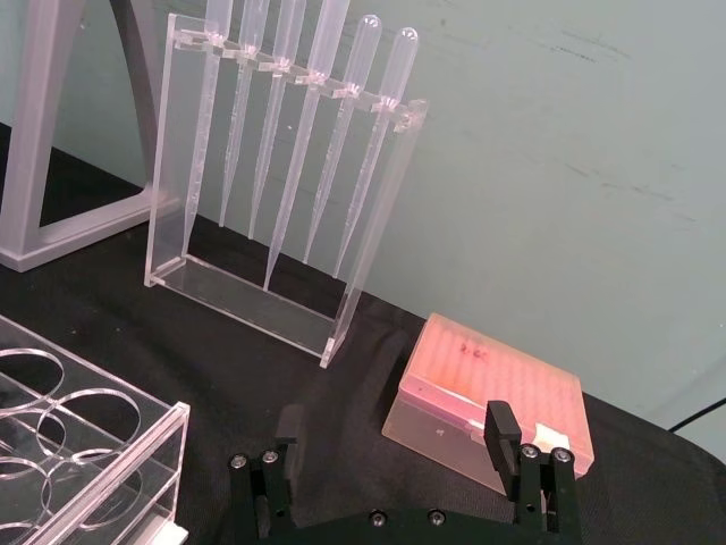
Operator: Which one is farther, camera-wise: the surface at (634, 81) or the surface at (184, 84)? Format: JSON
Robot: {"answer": "surface at (634, 81)"}
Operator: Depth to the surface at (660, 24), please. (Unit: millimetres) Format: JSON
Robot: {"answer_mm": 511}
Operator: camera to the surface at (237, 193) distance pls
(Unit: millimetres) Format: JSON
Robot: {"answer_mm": 817}
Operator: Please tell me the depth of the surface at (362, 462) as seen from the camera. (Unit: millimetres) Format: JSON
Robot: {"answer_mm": 276}
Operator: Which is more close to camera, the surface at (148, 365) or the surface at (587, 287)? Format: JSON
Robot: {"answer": "surface at (148, 365)"}
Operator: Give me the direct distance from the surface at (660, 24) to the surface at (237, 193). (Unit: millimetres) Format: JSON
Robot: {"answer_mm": 664}
